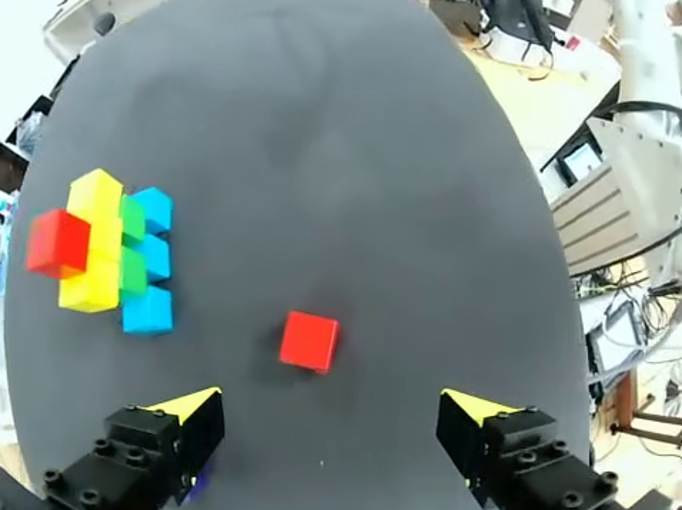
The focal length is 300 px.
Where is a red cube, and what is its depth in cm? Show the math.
Location: (310, 335)
Endpoints: (303, 367), (314, 316)
Size in the image = sqrt((314 - 303)^2 + (367 - 316)^2) = 52 px
Actual size ≈ 3.2 cm
Distance from the camera = focal length * actual size / size in the image = 300 * 3.2 / 52 = 18.5 cm
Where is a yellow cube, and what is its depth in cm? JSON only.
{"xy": [94, 195], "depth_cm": 14.4}
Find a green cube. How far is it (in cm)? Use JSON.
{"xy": [133, 277], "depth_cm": 17.4}
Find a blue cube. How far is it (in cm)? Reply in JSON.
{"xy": [149, 312], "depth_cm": 18.7}
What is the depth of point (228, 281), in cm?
21.8
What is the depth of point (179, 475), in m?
0.064
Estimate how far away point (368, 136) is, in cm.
23.5
